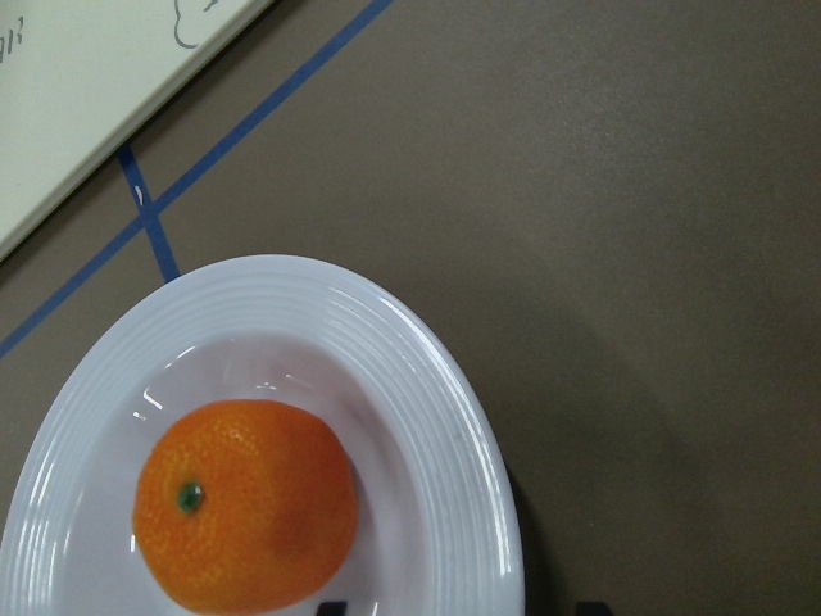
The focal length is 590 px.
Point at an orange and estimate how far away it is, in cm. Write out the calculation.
Pixel: (246, 501)
Edge pixels: (135, 507), (357, 507)
Span in the image = 357 − 135 = 222 px
Physical span ≈ 6.7 cm
Depth = focal length × physical span / span in the image = 590 × 6.7 / 222 = 17.8 cm
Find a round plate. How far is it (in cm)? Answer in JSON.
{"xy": [295, 330], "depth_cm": 20.3}
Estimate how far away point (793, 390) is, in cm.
17.4
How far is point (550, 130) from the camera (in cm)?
23.3
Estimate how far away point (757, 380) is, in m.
0.179
